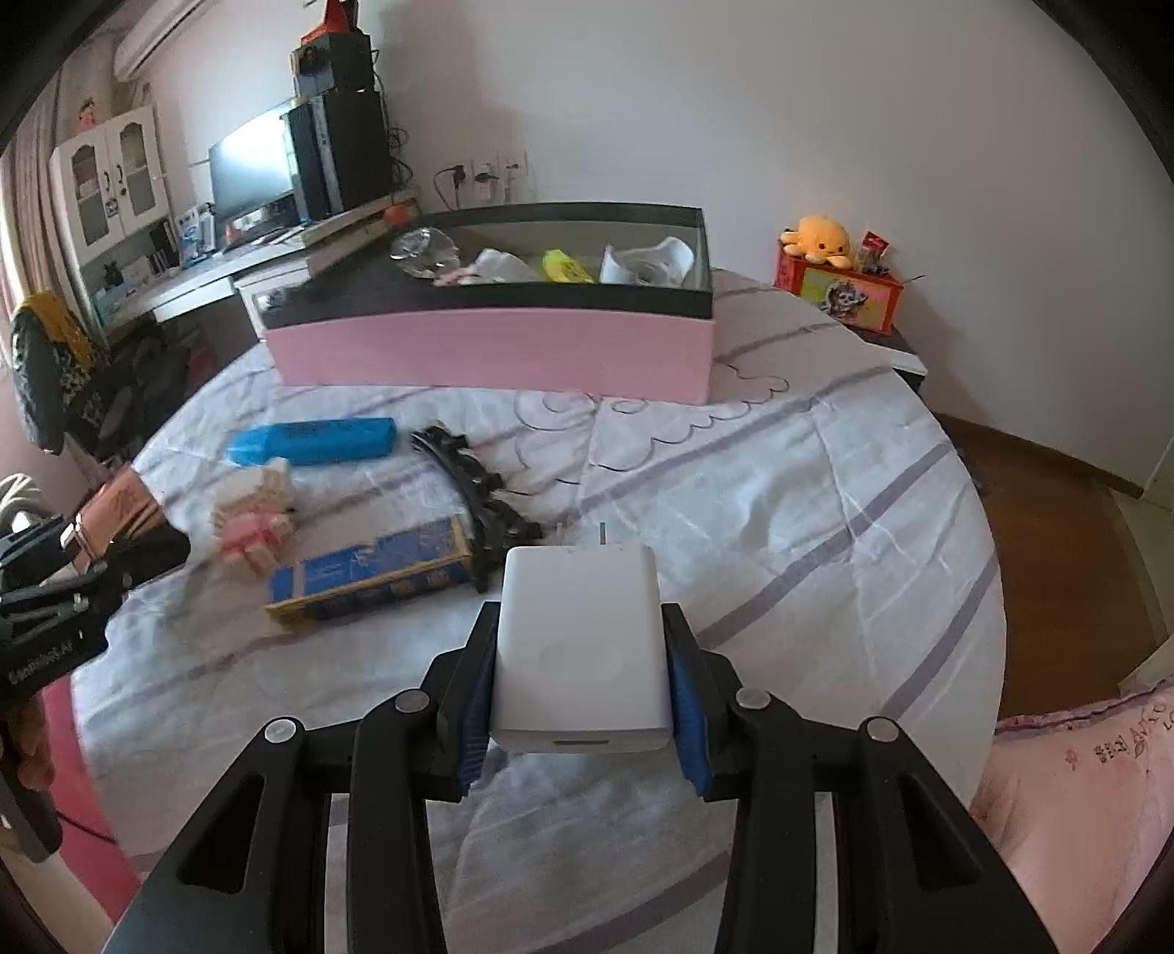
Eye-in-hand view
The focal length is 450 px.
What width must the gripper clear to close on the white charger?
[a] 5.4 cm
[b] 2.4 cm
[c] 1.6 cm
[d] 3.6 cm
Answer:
d
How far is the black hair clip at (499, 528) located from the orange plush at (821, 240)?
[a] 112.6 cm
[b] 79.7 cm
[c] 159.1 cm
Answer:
a
